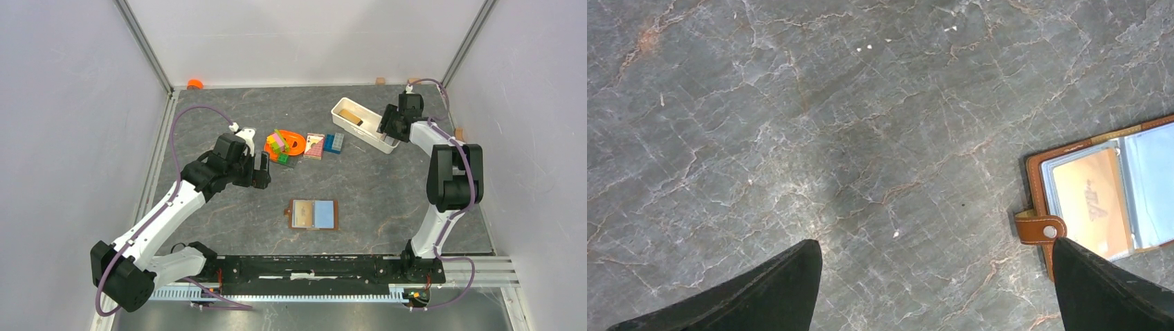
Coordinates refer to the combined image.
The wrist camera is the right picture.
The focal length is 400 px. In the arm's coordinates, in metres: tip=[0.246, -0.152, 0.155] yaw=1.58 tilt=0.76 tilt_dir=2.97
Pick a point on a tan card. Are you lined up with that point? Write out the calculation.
Tan card: at (1089, 200)
Where the gripper would land if lowered straight down: (902, 196)
Error right in the picture: about 0.144 m
Error up in the picture: about -0.007 m
Picture right, in the arm's axes = (cos(yaw), sin(yaw)) = (cos(1.58), sin(1.58)) = (-0.009, 1.000)
Picture up, in the arm's axes = (-sin(yaw), cos(yaw)) = (-1.000, -0.009)
Move = error right * picture right + error up * picture up = 0.144 * (-0.009, 1.000) + (-0.007) * (-1.000, -0.009) = (0.006, 0.144) m
New position = tip + move = (0.246, -0.152) + (0.006, 0.144) = (0.252, -0.008) m
Length of the move = sqrt(0.006^2 + 0.144^2) = 0.144 m
Lined up (within 0.02 m)? 0.144 >= 0.02, so no
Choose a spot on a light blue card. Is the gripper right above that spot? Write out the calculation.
Light blue card: at (1169, 179)
Where the gripper would land if lowered straight down: (902, 196)
Error right in the picture: about 0.215 m
Error up in the picture: about 0.008 m
Picture right, in the arm's axes = (cos(yaw), sin(yaw)) = (cos(1.58), sin(1.58)) = (-0.009, 1.000)
Picture up, in the arm's axes = (-sin(yaw), cos(yaw)) = (-1.000, -0.009)
Move = error right * picture right + error up * picture up = 0.215 * (-0.009, 1.000) + 0.008 * (-1.000, -0.009) = (-0.010, 0.215) m
New position = tip + move = (0.246, -0.152) + (-0.010, 0.215) = (0.236, 0.063) m
Length of the move = sqrt((-0.010)^2 + 0.215^2) = 0.215 m
Lined up (within 0.02 m)? 0.215 >= 0.02, so no
